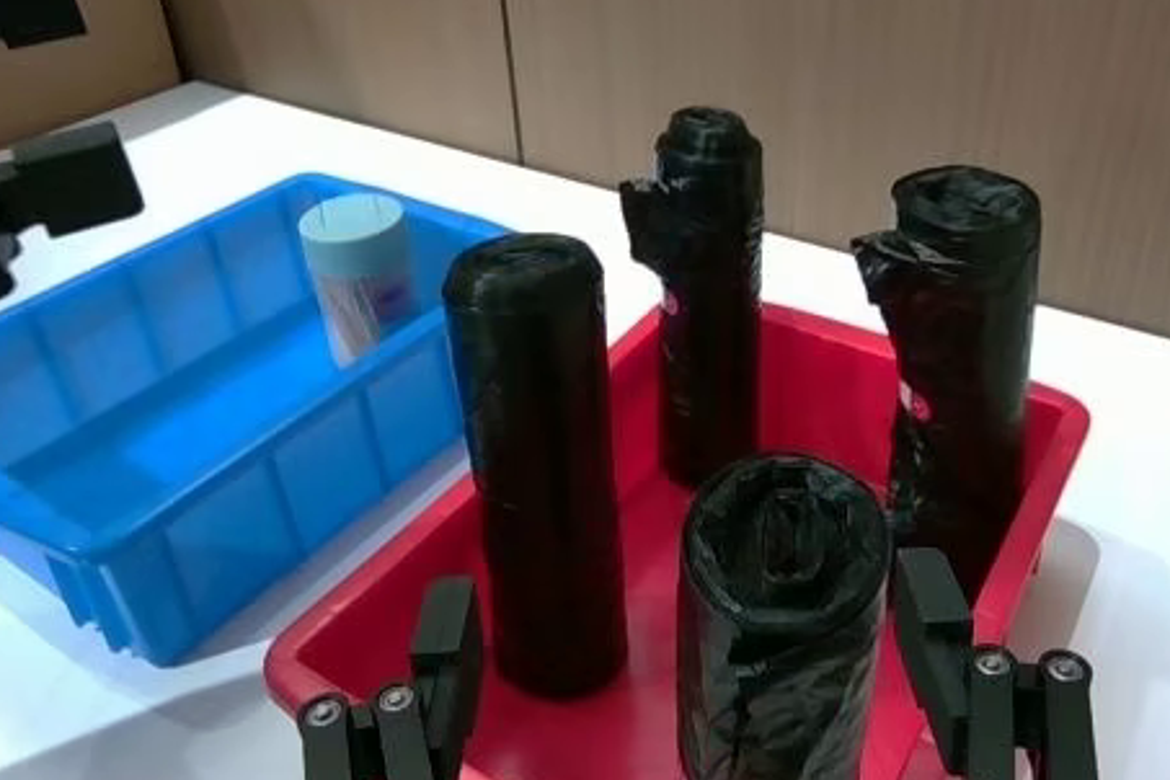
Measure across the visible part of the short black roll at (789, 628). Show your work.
Actual size ≈ 3.8 cm
Opposite edges: (677, 622), (878, 634)
Size in the image = √((878 - 677)² + (634 - 622)²) = 201 px
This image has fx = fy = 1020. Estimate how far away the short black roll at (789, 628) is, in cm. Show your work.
Distance from the camera = focal length × actual size / size in the image = 1020 × 3.8 / 201 = 19.3 cm
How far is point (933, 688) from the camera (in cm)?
14.2
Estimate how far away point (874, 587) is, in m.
0.184
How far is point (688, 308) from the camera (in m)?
0.395
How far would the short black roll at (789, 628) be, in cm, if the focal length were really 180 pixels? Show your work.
Distance from the camera = focal length × actual size / size in the image = 180 × 3.8 / 201 = 3.4 cm
